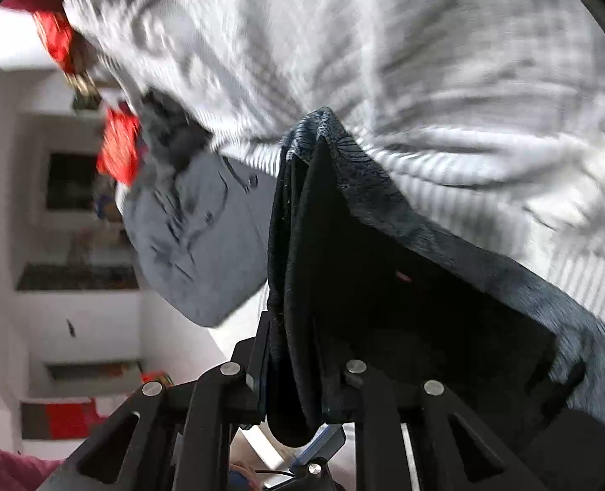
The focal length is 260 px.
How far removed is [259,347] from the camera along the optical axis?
0.082 metres

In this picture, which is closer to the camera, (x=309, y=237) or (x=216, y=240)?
(x=309, y=237)

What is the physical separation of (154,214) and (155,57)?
1.697ft

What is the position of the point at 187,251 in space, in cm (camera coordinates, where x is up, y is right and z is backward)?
(-1.2, -25.8, -54.0)

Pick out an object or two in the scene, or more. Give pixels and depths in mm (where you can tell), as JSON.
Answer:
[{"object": "red cloth", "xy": [119, 149], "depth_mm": 949}, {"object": "black pants", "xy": [380, 295]}, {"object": "shelves", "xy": [79, 278]}]

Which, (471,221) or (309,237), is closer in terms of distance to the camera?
(309,237)

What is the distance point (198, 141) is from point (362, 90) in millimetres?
518

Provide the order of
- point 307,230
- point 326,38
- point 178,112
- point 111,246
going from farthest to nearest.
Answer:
point 111,246 > point 178,112 > point 326,38 > point 307,230

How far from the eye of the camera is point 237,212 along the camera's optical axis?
16.81 inches

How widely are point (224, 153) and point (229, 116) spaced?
201mm

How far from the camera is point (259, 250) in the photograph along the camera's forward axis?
0.373 metres

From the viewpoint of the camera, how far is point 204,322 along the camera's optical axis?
453 millimetres

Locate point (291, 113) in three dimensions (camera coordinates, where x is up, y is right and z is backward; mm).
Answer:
(130, -10, -231)

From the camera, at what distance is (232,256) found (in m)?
0.421

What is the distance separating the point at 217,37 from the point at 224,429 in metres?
0.265

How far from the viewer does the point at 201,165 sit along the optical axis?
1.762 ft

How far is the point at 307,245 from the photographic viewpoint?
90mm

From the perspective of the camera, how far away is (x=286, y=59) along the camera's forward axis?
15.4 centimetres
